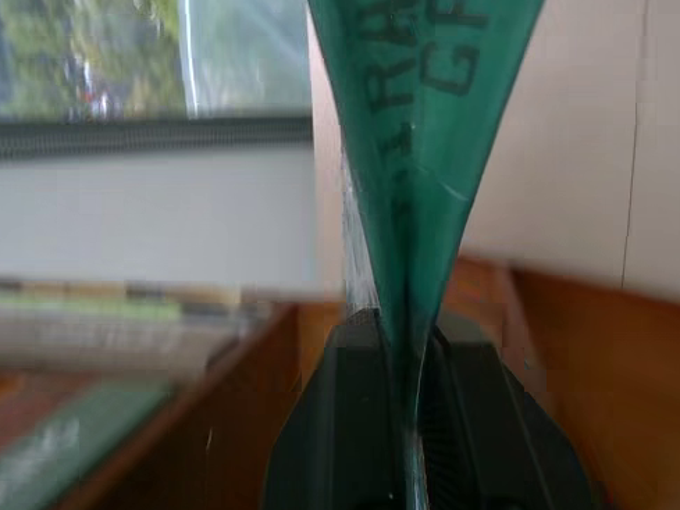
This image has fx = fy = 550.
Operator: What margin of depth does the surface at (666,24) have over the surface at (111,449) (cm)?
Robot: 12.6 cm
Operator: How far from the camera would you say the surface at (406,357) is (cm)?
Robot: 7.8 cm
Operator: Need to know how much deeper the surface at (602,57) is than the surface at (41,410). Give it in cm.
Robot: 13.3 cm
